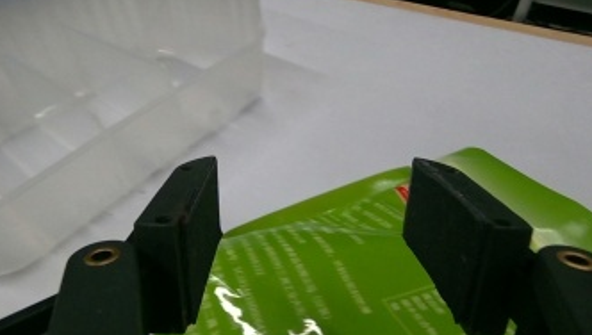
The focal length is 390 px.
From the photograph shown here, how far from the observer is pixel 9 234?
174mm

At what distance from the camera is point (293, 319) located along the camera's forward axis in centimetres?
13.5

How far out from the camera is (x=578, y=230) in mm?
199

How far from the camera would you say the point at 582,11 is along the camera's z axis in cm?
143.2

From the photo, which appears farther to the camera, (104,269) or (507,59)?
(507,59)

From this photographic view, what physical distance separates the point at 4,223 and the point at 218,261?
0.340 feet

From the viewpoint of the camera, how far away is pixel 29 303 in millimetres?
182

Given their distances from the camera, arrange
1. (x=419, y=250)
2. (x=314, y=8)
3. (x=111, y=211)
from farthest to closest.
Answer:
1. (x=314, y=8)
2. (x=111, y=211)
3. (x=419, y=250)

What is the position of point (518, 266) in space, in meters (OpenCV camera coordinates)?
(0.041, 0.019, 0.074)

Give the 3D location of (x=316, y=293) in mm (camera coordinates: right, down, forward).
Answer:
(7, 46, 142)

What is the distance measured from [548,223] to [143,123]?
0.220 metres

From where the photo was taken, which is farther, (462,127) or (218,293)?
(462,127)

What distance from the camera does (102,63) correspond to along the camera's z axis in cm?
28.9

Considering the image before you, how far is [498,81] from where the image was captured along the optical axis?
0.315 meters

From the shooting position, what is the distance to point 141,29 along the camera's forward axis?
1.081ft

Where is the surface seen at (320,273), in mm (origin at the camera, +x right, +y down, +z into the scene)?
(9, 41, 149)

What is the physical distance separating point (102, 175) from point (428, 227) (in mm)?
176

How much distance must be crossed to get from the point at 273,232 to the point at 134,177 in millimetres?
105

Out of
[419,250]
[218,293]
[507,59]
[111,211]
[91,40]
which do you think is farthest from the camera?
[507,59]

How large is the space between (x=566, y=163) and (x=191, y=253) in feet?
0.845

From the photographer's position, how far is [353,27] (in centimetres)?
38.8

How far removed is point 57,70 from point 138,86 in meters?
0.078

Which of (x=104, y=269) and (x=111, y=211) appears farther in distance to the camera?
(x=111, y=211)
